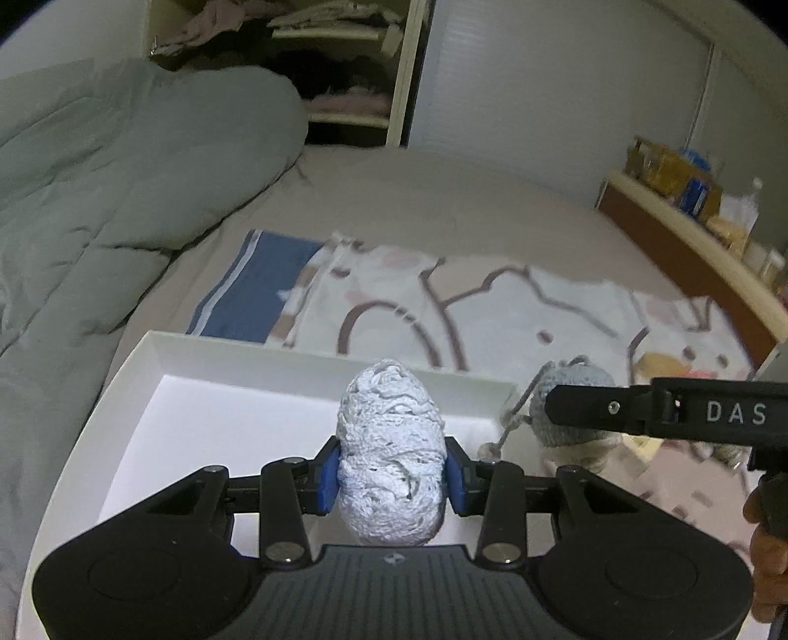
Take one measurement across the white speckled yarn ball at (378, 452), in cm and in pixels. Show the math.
Actual size ≈ 3.7 cm
Edges: (341, 454), (445, 451)
Size in pixels = √((445 - 341)² + (454 - 451)²) = 104 px
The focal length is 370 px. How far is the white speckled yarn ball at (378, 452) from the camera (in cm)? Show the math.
Distance = focal length × actual size / size in pixels = 370 × 3.7 / 104 = 13.2 cm
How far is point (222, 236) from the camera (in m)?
0.49
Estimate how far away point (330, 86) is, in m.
0.89
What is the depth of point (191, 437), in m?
0.25
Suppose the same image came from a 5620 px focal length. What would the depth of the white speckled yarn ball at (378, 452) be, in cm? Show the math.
Distance = focal length × actual size / size in pixels = 5620 × 3.7 / 104 = 199.9 cm
